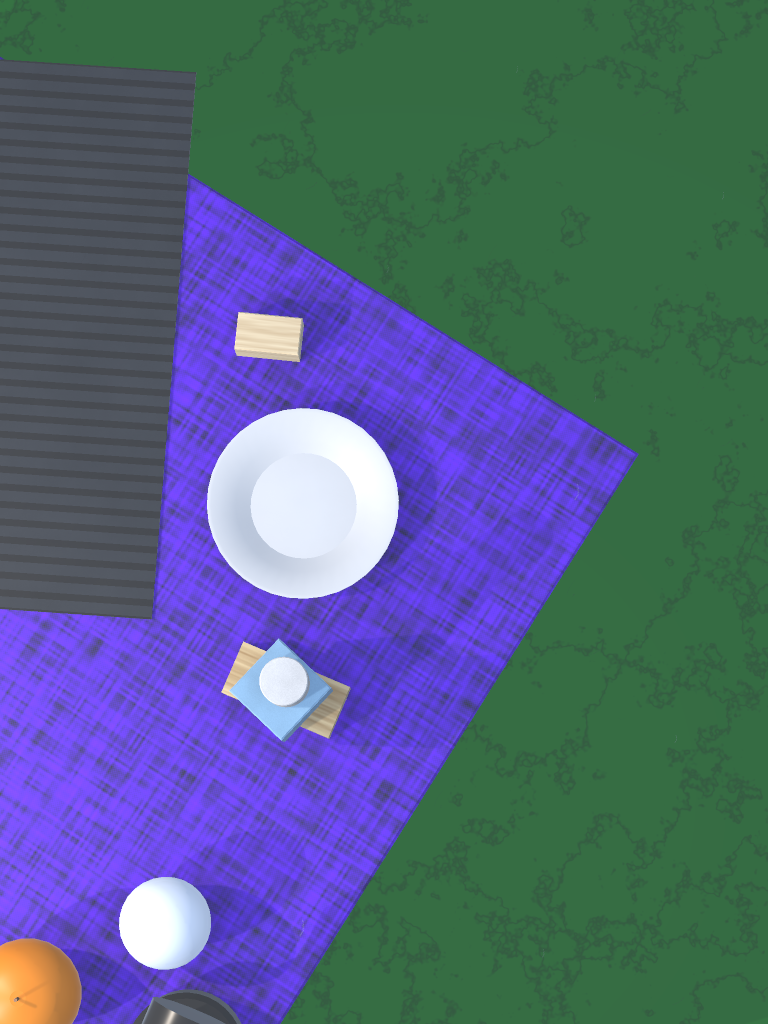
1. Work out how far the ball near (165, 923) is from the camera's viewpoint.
165 centimeters
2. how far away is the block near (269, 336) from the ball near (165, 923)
44 centimeters
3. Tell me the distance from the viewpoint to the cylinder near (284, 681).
162 centimeters
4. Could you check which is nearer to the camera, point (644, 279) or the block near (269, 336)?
the block near (269, 336)
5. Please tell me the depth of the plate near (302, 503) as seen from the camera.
175 centimeters
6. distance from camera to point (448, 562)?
174 centimeters
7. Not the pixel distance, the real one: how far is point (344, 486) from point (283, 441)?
6 centimeters
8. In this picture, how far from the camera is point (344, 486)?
175 centimeters
